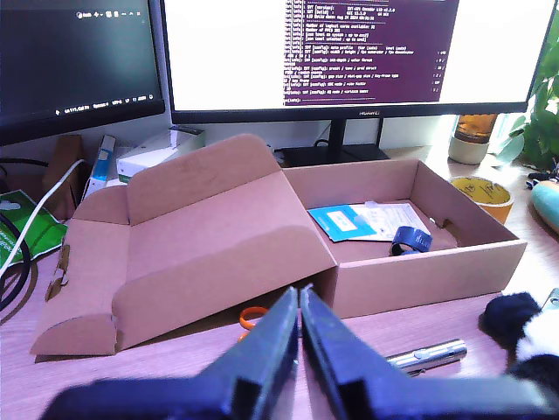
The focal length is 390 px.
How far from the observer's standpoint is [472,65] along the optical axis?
0.595 meters

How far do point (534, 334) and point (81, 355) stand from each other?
40.3cm

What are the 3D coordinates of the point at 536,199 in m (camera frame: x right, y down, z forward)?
(0.366, -0.028, 0.589)

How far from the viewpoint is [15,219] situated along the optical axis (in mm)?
492

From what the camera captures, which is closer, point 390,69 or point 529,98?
point 390,69

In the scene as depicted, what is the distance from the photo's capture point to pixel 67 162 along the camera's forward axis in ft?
1.873

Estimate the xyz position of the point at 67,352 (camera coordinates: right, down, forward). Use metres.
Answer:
(-0.190, 0.115, 0.341)

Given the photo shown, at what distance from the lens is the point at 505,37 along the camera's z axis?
0.587m

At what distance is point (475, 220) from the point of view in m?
0.483

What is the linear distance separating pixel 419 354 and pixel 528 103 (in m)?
0.520

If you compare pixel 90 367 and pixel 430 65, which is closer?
pixel 90 367

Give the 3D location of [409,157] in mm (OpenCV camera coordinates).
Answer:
(230, -117, 759)

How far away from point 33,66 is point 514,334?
1.753 ft

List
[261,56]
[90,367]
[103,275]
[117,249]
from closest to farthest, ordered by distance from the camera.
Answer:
[90,367]
[103,275]
[117,249]
[261,56]

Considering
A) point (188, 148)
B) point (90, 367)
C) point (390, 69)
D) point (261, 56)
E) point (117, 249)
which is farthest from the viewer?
point (188, 148)

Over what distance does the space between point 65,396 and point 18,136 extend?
451mm

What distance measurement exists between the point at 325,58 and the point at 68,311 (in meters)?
0.430

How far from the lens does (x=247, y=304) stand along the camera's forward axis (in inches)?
16.26

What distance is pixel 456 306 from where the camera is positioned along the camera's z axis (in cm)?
41.5

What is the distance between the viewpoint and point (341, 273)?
0.351 m

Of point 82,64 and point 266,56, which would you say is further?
point 266,56

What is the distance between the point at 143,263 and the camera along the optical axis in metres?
0.429

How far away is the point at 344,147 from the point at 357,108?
0.158 metres
